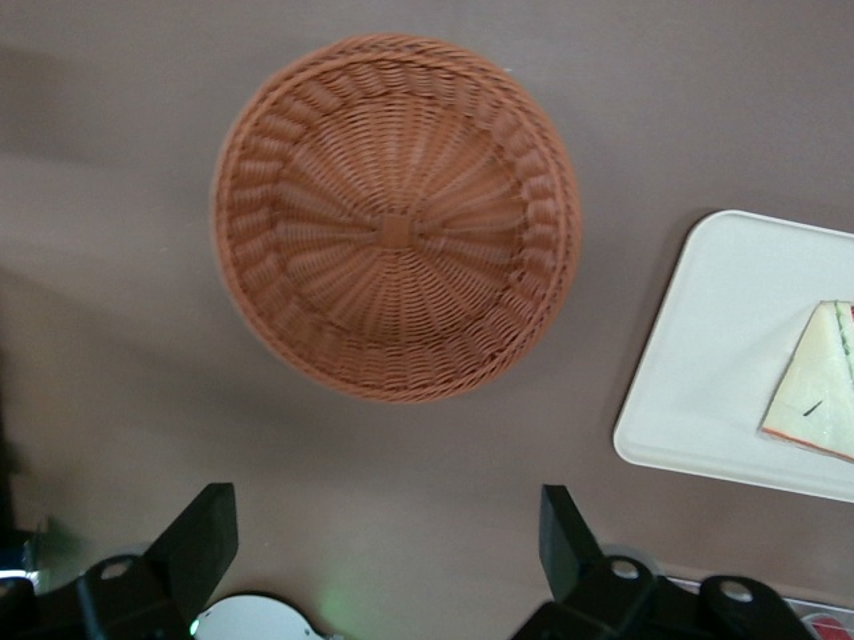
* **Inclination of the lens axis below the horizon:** 69°
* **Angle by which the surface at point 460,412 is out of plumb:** 90°
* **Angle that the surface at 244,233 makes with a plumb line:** 29°
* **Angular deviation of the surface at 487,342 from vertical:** 37°
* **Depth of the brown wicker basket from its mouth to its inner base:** 46 mm
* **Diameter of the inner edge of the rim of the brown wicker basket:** 272 mm
